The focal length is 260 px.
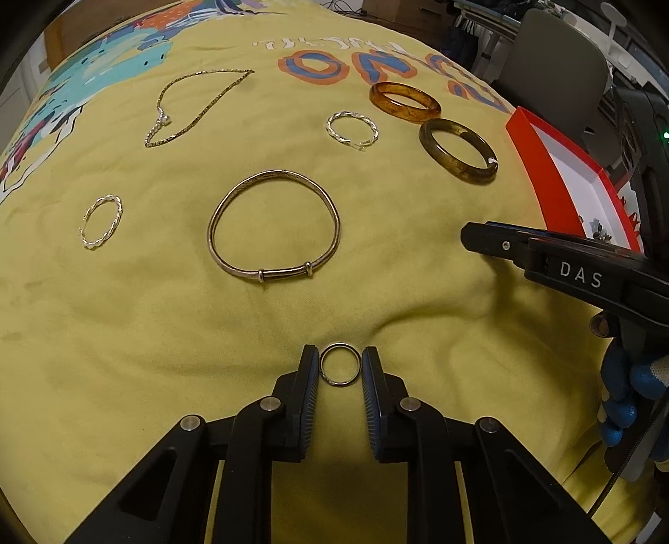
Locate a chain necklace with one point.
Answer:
(194, 107)

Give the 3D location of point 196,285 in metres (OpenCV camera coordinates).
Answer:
(-0.064, 0.006, 0.110)

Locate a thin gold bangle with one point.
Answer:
(272,229)

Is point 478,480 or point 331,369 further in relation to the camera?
point 331,369

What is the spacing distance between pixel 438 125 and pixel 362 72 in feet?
0.40

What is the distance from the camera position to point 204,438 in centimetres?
6.0

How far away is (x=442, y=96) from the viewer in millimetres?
240

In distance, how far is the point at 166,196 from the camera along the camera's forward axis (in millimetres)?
128

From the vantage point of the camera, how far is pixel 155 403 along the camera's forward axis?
0.274 feet

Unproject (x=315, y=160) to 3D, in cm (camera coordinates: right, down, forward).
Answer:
(-1.2, -7.0, 15.3)

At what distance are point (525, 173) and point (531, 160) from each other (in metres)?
0.02

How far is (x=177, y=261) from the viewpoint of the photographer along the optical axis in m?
0.11

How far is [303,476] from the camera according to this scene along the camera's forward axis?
0.08 m

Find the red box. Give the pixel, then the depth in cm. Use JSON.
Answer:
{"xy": [534, 150], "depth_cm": 19.1}

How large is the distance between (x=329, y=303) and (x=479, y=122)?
275 mm

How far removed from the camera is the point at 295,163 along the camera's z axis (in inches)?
5.89

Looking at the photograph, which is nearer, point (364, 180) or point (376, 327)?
point (376, 327)

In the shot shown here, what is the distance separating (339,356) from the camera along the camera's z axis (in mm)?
106

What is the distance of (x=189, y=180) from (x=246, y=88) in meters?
0.13

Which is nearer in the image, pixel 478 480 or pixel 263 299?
pixel 478 480

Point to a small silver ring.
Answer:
(340, 370)
